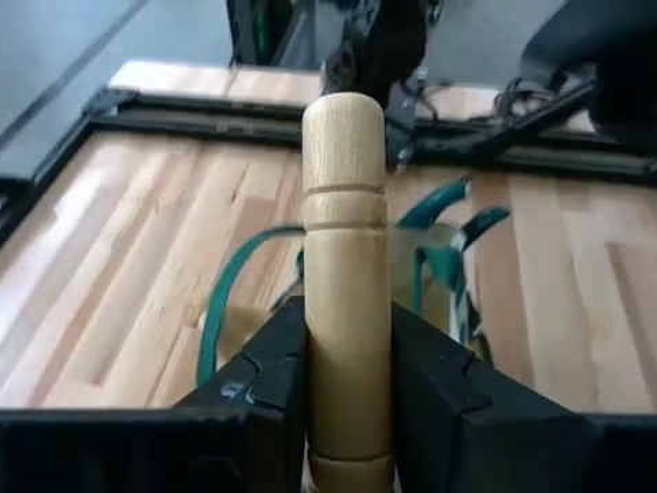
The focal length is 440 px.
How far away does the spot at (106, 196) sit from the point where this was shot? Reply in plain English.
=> The spot at (106, 196) appears at a camera distance of 51.2 cm.
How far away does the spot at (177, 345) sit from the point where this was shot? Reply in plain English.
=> The spot at (177, 345) appears at a camera distance of 39.0 cm.
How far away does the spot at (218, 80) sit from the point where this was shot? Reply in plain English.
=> The spot at (218, 80) appears at a camera distance of 67.8 cm.
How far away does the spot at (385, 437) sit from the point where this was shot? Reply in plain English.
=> The spot at (385, 437) appears at a camera distance of 8.3 cm.
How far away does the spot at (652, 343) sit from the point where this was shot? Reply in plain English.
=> The spot at (652, 343) appears at a camera distance of 40.0 cm.
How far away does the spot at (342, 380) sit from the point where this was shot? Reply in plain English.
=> The spot at (342, 380) appears at a camera distance of 8.2 cm.
